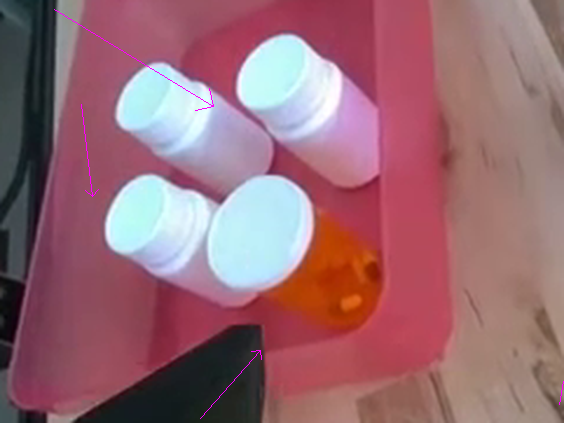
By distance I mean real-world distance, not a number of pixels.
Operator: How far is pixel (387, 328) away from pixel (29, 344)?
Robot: About 17.2 centimeters, straight-line.
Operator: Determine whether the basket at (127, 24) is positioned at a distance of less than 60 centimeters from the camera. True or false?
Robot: true
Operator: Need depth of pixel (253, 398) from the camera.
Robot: 10.0 centimeters from the camera.
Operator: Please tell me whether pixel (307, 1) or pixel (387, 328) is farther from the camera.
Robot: Pixel (307, 1) is further away.
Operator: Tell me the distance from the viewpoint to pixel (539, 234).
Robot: Its depth is about 29.0 centimeters.
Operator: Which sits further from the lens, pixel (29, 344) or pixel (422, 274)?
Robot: Pixel (29, 344) is further away.
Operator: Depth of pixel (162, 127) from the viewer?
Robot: Roughly 35.6 centimeters from the viewpoint.
